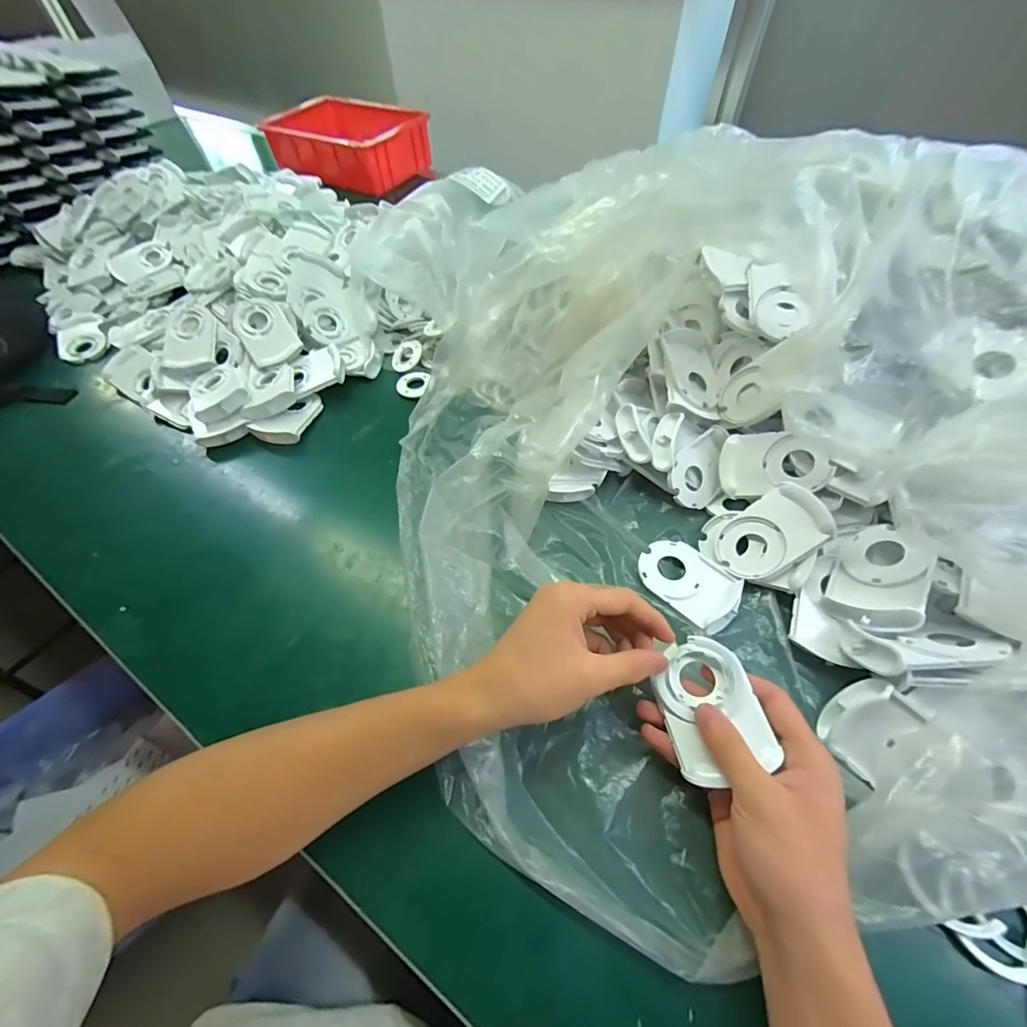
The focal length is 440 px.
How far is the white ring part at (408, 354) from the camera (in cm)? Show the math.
Edge pixels: (406, 340), (406, 372)
True size ≈ 4.0 cm
Apparent size = 372 − 340 = 32 px
Depth = focal length × true size / apparent size = 440 × 4.0 / 32 = 55.0 cm
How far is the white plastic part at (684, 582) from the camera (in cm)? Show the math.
Edge pixels: (648, 547), (734, 616)
True size ≈ 9.2 cm
Apparent size = √((734 − 648)² + (616 − 547)²) = 110 px
Depth = focal length × true size / apparent size = 440 × 9.2 / 110 = 36.8 cm
